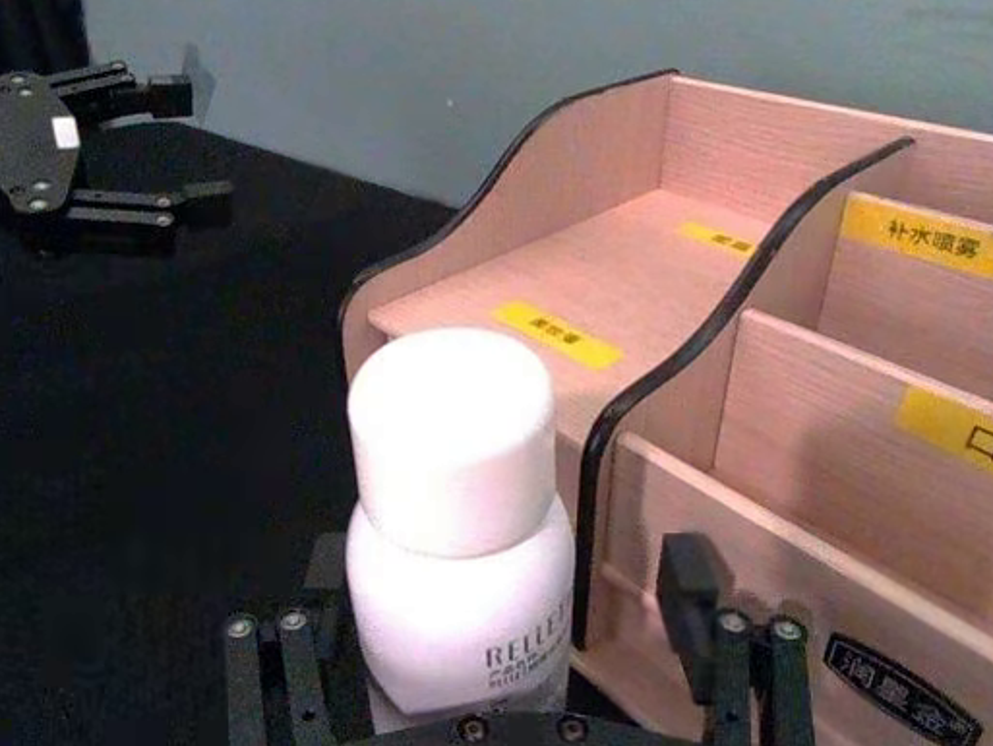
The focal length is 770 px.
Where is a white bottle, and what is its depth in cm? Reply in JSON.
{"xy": [461, 547], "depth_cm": 12.6}
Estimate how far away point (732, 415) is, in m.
0.238
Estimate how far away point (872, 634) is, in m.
0.158
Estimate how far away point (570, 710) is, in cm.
23.0
